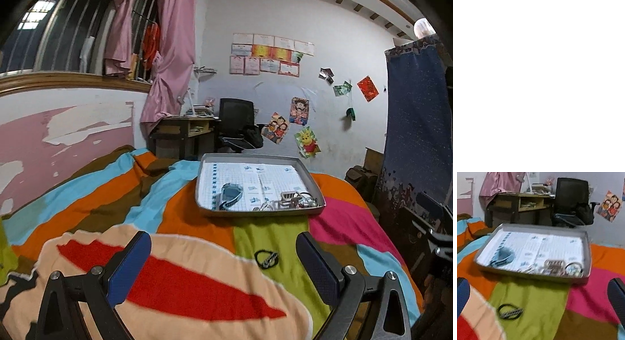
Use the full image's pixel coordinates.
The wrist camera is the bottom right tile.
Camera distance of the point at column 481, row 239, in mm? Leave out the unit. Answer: 751
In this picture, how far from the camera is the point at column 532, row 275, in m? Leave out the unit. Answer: 0.444
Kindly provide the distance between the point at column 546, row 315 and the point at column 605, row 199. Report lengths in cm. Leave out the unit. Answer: 208.1
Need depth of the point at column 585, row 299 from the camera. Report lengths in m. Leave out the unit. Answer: 0.413
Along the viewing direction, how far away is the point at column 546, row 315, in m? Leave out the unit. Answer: 0.390
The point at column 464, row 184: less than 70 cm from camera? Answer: nope
